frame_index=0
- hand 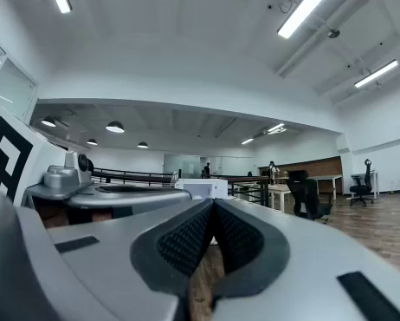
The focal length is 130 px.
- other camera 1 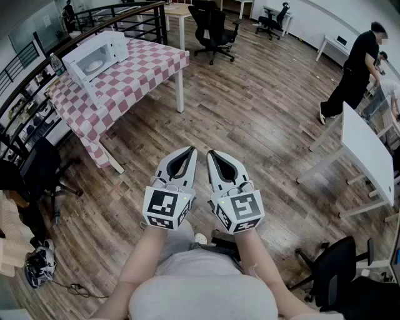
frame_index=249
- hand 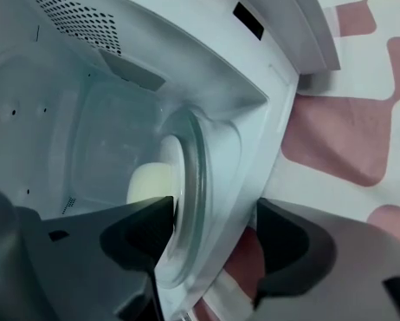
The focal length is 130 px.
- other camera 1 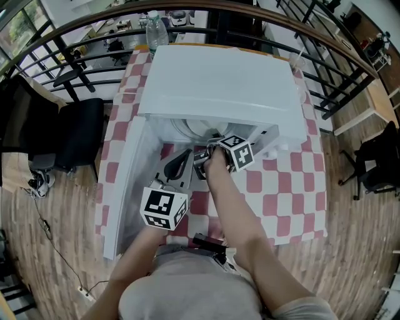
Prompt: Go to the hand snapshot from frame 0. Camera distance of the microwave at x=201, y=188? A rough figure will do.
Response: 1.4 meters

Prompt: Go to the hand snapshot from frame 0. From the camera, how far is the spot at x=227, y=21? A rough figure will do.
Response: 1.5 meters

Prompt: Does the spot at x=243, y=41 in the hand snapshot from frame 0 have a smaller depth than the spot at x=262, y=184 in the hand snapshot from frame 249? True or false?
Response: false

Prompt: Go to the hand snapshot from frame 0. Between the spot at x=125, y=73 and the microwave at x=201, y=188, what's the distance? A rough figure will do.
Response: 2.3 meters

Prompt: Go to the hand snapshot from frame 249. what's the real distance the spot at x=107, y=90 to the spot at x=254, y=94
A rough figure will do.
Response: 0.3 meters

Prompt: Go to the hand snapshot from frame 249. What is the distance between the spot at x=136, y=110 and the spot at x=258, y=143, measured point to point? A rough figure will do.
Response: 0.3 meters

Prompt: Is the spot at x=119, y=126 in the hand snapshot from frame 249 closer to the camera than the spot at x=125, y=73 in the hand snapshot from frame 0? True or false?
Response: true

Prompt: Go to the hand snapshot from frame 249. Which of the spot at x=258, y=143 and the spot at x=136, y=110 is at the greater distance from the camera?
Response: the spot at x=136, y=110

